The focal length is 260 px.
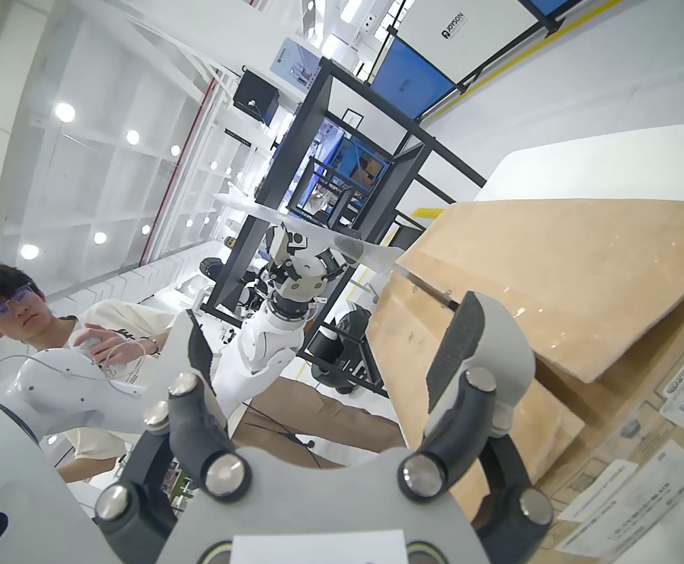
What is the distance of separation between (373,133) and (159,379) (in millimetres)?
3970

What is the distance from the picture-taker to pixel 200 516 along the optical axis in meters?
0.052

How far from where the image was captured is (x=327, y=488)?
5.8cm

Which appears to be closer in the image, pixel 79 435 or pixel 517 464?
pixel 517 464

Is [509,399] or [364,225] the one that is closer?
[509,399]

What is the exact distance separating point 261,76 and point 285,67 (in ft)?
1.167

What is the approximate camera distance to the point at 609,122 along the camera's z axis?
3.526ft

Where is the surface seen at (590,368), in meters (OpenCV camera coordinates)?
(0.123, 0.043, 0.128)

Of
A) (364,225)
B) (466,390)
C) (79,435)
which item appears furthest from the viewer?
(364,225)

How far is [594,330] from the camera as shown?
0.454ft

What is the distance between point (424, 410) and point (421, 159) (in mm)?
713

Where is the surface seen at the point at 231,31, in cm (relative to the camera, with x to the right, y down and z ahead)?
(-141.6, -318.6, 314.8)

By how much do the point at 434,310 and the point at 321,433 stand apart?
0.751m

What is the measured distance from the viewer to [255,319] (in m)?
0.441

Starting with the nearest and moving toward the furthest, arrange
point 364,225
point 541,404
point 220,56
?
point 541,404 < point 364,225 < point 220,56

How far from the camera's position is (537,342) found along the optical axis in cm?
16.2

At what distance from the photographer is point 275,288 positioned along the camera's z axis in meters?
0.378

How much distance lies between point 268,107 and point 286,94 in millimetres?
305

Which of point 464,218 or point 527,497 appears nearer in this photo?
point 527,497

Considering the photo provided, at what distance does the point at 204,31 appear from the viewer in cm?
314.9

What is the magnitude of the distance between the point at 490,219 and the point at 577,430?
216 mm

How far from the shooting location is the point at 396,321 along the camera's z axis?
344mm

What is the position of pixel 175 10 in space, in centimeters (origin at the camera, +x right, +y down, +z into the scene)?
(-214.4, -350.6, 304.7)
